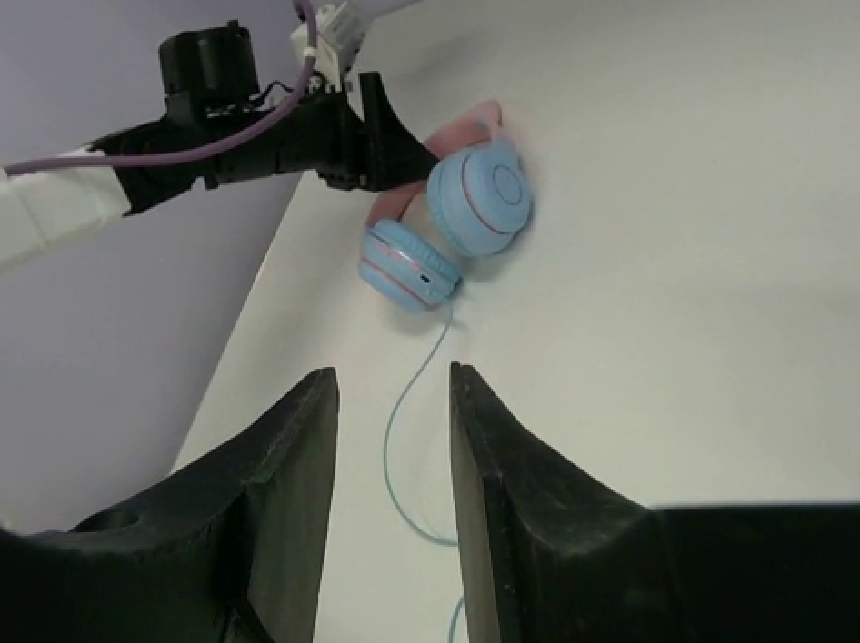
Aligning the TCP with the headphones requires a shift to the right.
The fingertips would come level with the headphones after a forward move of 31.6 centimetres.
